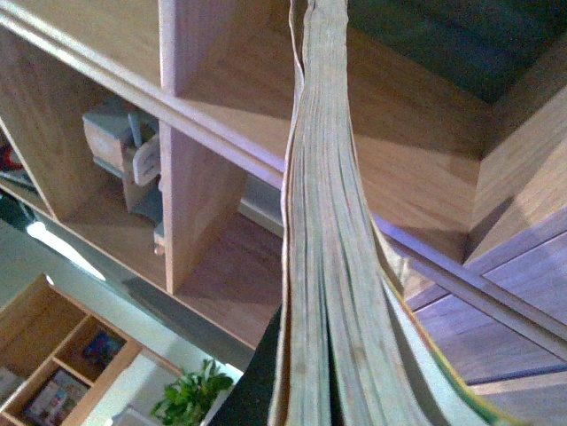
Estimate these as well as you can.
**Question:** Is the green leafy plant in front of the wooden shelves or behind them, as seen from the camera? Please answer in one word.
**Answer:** Behind

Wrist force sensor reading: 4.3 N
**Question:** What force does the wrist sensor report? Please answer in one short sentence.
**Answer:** The wrist force sensor reports 4.3 N.

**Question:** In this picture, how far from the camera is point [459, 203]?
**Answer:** 382mm

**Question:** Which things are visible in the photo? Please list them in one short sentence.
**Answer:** The photo shows wooden shelving, a stack of thin pale sheets in the foreground, a green leafy plant and a few small items on the shelves.

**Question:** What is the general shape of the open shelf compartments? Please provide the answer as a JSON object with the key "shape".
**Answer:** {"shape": "rectangular"}

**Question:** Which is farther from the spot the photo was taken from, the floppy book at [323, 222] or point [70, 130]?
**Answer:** Point [70, 130]

